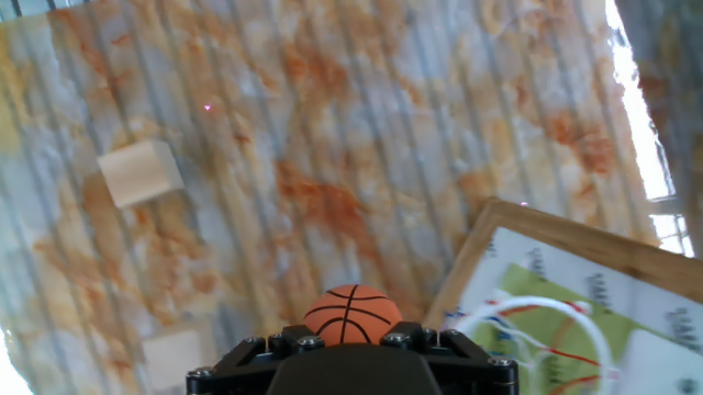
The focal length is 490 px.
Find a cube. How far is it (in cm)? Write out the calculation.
Location: (140, 168)
Edge pixels: (107, 184), (174, 160)
Size in pixels = √((174 − 107)² + (184 − 160)²) = 71 px
Actual size ≈ 7.6 cm
Distance = focal length × actual size ÷ size in pixels = 490 × 7.6 ÷ 71 = 52.5 cm
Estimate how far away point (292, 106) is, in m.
0.60
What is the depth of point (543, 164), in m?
0.62
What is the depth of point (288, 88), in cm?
59.9
